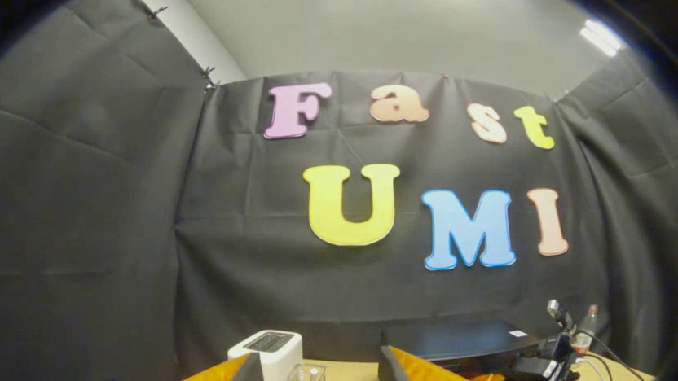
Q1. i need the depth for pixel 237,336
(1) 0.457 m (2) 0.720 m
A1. (2) 0.720 m

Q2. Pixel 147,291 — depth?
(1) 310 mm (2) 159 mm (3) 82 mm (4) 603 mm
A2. (4) 603 mm

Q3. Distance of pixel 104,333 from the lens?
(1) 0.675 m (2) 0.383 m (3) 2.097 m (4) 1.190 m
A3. (2) 0.383 m

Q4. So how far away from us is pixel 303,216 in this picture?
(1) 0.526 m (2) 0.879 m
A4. (2) 0.879 m

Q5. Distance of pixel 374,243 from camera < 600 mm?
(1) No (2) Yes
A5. (1) No

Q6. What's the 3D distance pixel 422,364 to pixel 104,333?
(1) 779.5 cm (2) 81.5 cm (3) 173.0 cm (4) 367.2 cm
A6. (2) 81.5 cm

